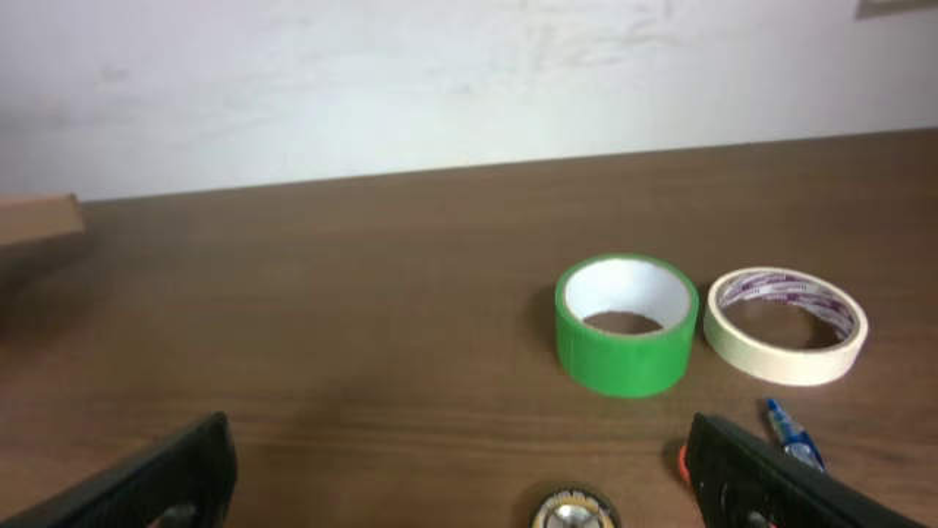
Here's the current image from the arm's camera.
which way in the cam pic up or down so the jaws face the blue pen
down

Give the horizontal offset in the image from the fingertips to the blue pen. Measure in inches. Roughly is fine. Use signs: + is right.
+7

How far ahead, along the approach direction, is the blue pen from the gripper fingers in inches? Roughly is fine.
5

